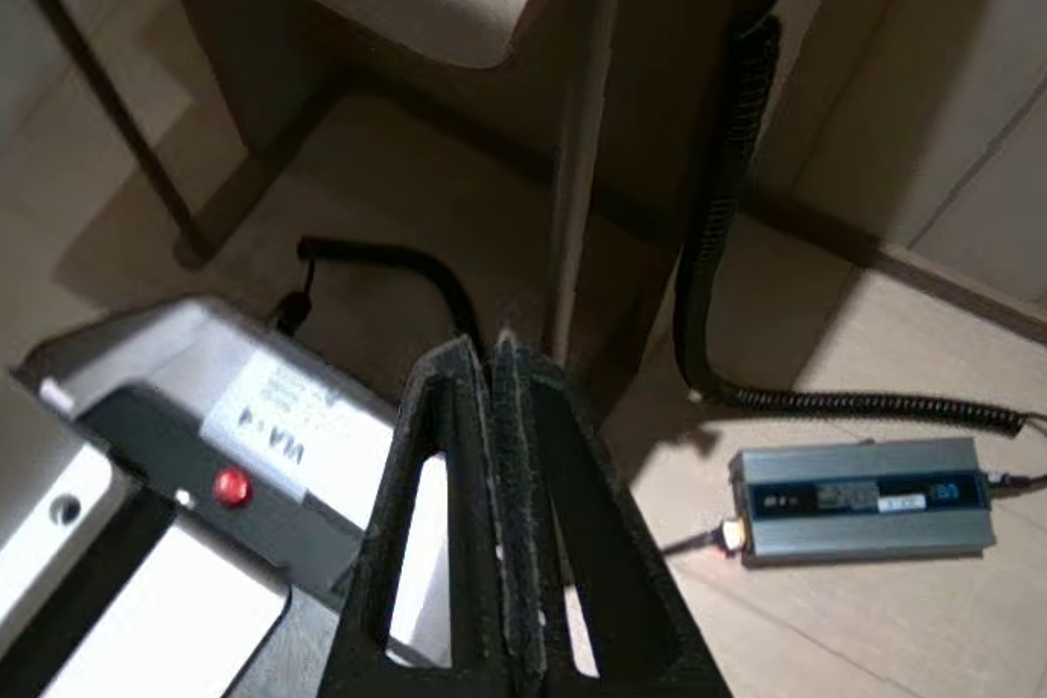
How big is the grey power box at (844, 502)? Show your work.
True span ≈ 22.3 cm
Edges: (740, 508), (987, 495)
Span in pixels = sqrt((987 - 740)^2 + (508 - 495)^2) = 247 px
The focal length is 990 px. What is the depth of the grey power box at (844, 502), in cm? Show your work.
Depth = focal length * true span / span in pixels = 990 * 22.3 / 247 = 89.4 cm
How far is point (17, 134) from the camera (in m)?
1.26
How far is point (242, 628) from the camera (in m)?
0.34
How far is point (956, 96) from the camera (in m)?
0.76
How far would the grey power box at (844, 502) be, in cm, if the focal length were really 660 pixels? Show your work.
Depth = focal length * true span / span in pixels = 660 * 22.3 / 247 = 59.6 cm
